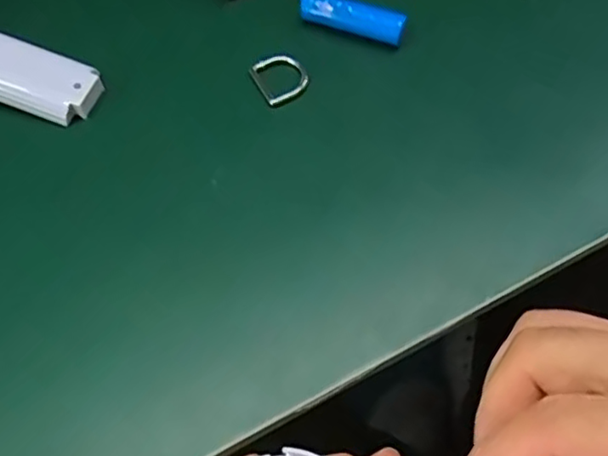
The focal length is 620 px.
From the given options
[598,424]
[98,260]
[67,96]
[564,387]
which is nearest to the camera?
[598,424]

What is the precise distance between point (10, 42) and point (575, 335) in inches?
13.54

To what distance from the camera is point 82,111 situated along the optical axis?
365 millimetres

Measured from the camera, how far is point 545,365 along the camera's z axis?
0.733 feet

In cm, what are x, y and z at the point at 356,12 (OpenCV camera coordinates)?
(3.3, -13.3, 38.5)

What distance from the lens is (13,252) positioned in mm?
565

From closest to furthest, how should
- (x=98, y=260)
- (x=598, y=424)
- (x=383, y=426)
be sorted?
(x=598, y=424) → (x=98, y=260) → (x=383, y=426)

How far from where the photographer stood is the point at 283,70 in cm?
38.6

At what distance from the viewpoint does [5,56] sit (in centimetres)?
36.5

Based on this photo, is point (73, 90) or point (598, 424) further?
point (73, 90)

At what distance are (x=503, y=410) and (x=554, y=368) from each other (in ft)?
0.080

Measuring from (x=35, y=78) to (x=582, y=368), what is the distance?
0.321 meters

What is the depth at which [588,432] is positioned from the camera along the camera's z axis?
19.7 centimetres

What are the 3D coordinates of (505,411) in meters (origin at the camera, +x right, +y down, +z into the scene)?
(0.074, 0.067, 0.229)

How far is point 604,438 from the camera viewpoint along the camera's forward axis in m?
0.195

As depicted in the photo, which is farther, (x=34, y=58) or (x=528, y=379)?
(x=34, y=58)

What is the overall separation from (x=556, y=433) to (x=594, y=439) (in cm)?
1.1

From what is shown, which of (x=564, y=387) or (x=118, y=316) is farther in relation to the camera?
(x=118, y=316)

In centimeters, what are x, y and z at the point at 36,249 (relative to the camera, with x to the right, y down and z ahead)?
(-24.5, 2.0, 57.2)

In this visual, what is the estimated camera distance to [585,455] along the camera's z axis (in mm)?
199

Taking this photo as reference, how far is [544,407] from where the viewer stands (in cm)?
21.3

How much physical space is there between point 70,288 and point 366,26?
15.12 inches
